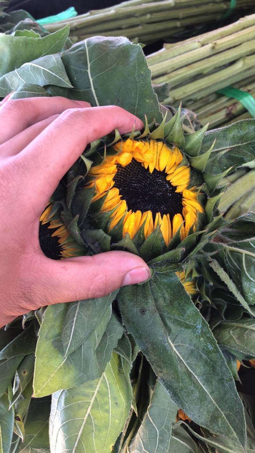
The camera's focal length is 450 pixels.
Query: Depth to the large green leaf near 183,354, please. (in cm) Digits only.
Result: 28.3
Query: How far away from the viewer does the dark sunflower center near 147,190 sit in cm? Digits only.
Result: 29.0
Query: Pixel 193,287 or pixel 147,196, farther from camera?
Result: pixel 193,287
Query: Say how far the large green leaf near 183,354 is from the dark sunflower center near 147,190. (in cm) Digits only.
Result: 10.7
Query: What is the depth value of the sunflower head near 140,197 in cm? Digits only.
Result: 28.8
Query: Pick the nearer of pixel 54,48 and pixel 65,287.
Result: pixel 65,287
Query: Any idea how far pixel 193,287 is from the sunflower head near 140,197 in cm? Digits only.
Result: 9.6
